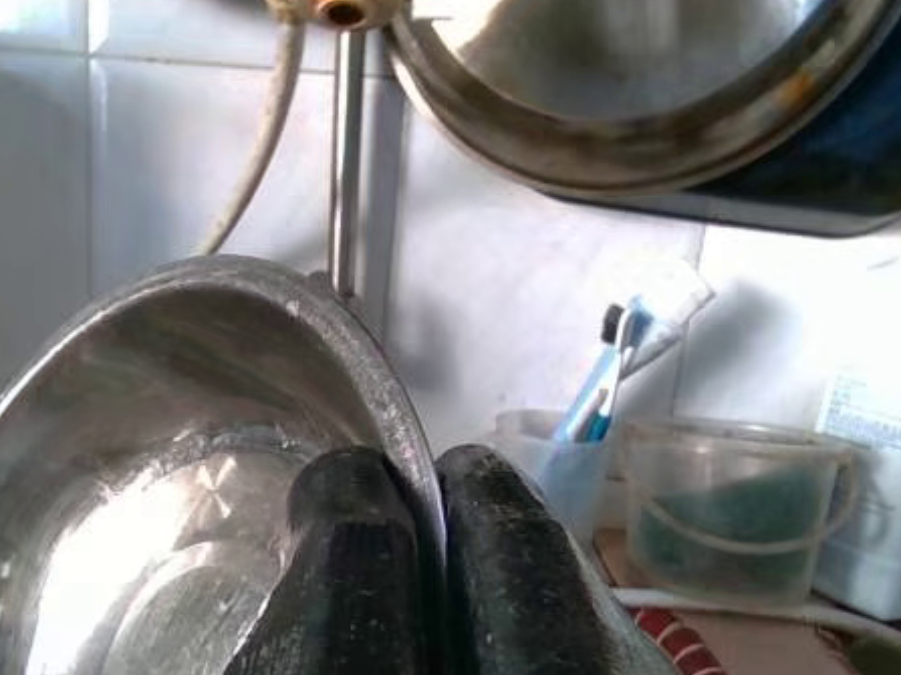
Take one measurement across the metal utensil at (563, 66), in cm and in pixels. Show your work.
Actual size ≈ 23.4 cm
Opposite edges: (398, 66), (857, 66)
Size in the image = 857 − 398 = 459 px
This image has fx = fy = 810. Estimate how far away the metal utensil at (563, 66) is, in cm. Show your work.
Depth = focal length × actual size / size in the image = 810 × 23.4 / 459 = 41.3 cm
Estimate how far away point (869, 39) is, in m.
0.39
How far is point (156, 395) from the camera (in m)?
0.17
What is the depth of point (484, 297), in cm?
50.2
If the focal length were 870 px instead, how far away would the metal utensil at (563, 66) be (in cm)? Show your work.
Depth = focal length × actual size / size in the image = 870 × 23.4 / 459 = 44.4 cm
